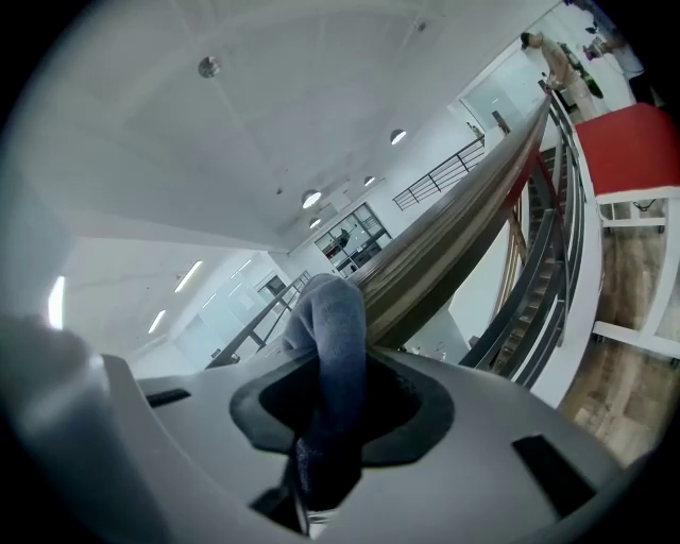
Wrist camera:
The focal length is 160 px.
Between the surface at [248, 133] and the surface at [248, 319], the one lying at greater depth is the surface at [248, 319].
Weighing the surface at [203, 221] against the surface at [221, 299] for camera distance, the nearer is the surface at [203, 221].
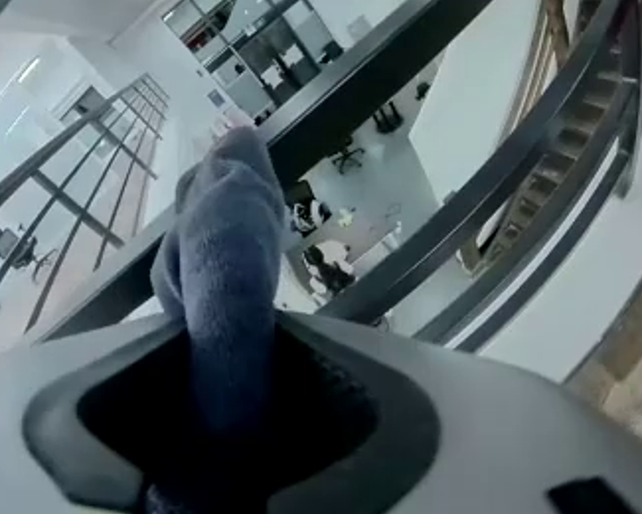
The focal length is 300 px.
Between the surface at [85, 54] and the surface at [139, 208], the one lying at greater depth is the surface at [85, 54].
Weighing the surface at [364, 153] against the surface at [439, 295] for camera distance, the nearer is the surface at [439, 295].
